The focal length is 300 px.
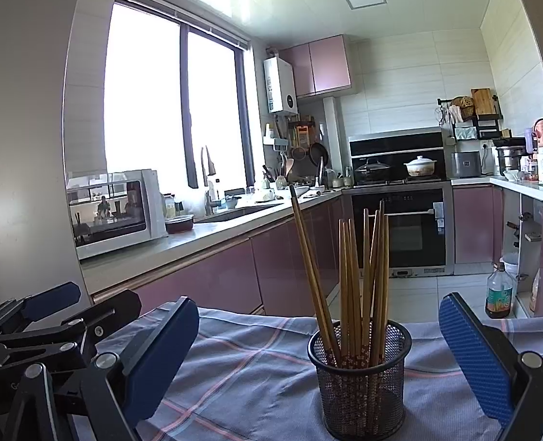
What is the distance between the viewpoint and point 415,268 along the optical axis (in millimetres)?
2229

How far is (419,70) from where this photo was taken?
235.0cm

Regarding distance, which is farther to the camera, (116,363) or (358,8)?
(358,8)

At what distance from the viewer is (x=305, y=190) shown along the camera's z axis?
213.2 cm

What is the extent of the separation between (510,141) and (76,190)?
2.373 metres

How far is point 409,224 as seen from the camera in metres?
2.195

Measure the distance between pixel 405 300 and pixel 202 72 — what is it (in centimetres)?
225.7

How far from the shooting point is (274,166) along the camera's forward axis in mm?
2538

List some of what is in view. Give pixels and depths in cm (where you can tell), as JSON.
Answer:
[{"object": "grey-blue checked cloth", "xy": [238, 423], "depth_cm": 26.1}, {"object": "bottle", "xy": [495, 290], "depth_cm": 131.3}, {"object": "black mesh holder", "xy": [359, 382]}]

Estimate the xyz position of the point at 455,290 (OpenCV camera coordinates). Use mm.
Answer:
(1323, 527, 1823)

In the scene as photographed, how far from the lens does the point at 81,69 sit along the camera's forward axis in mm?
1033

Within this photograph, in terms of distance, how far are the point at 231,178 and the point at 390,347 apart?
2.222 meters

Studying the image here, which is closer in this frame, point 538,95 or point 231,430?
point 231,430

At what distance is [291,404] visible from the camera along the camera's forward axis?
0.284 m

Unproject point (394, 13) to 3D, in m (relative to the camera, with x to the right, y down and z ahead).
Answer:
(0.978, -1.792, 1.936)

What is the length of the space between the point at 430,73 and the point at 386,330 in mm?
2914

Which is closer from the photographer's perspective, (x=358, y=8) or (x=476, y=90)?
(x=358, y=8)

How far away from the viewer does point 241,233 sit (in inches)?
46.68
